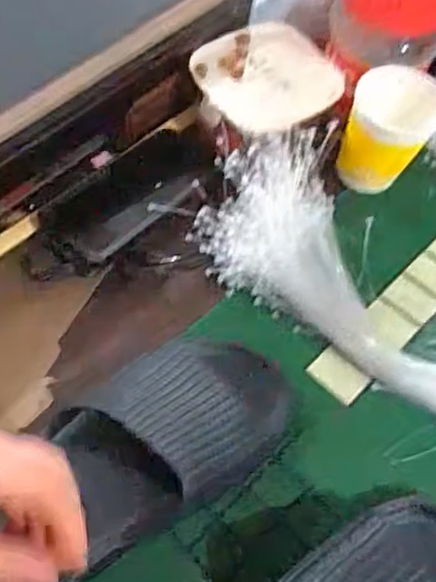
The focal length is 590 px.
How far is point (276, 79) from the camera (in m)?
0.50
